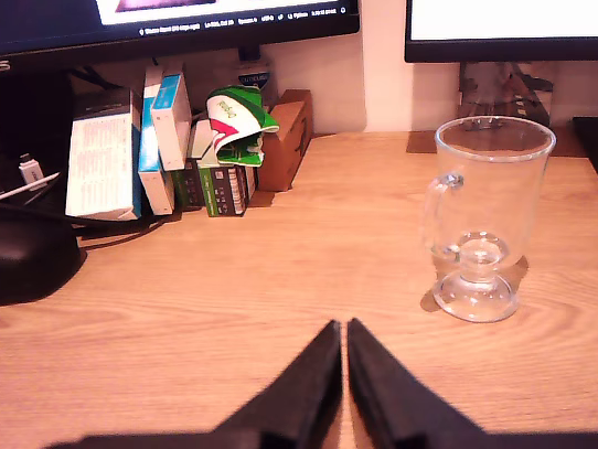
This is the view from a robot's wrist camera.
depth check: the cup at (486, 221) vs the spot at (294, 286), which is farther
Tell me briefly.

It would be the spot at (294, 286).

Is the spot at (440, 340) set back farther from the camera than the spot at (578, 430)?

yep

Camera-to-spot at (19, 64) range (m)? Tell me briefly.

It's roughly 0.452 m from the lens.

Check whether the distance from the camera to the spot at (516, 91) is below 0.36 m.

nope

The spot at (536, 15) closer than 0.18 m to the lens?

nope

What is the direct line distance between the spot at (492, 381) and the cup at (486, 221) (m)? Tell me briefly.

The distance is about 0.088 m.

